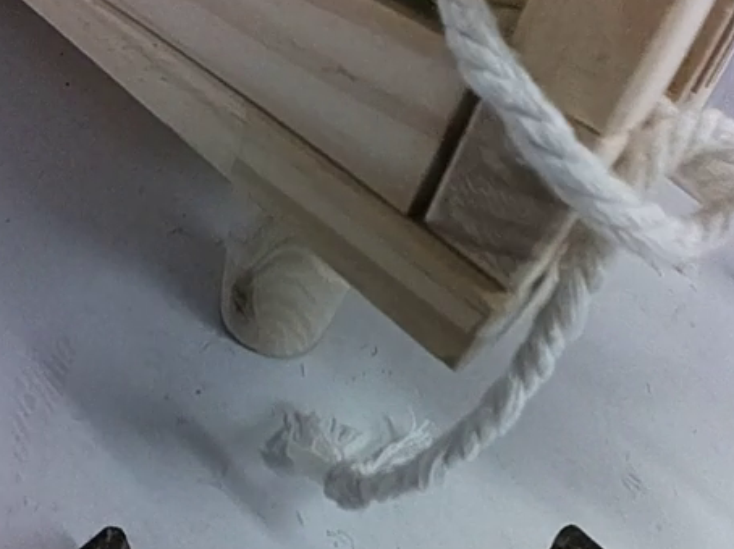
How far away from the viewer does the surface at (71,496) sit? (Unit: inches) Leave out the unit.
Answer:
4.7
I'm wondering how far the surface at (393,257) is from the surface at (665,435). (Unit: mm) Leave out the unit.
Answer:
203
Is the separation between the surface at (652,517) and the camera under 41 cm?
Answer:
Yes.
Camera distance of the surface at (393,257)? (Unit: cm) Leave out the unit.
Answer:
8.0
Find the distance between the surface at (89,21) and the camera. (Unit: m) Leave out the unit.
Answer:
0.112
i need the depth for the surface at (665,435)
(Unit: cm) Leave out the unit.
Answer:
21.7
